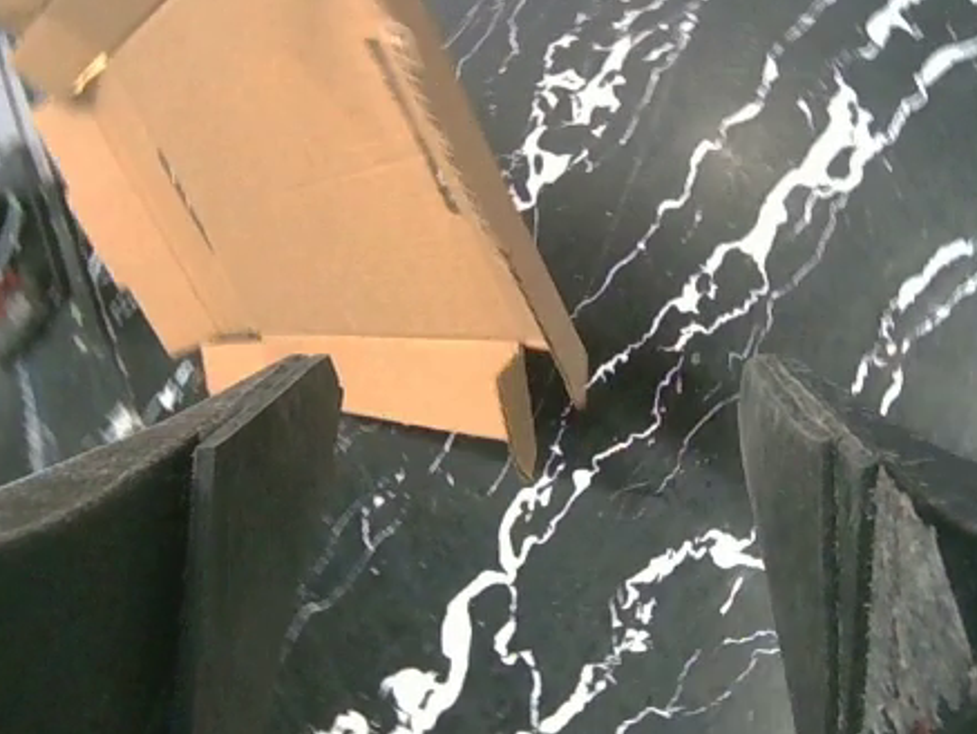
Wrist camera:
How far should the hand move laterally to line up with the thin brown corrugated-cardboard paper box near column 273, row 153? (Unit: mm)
It comes to 91 mm left.
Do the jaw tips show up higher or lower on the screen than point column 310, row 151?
In the photo, the jaw tips appear lower than point column 310, row 151.
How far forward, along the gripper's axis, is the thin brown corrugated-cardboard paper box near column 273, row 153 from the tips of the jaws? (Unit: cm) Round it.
Roughly 13 cm ahead of the tips.
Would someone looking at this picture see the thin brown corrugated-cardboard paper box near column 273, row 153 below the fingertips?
No.
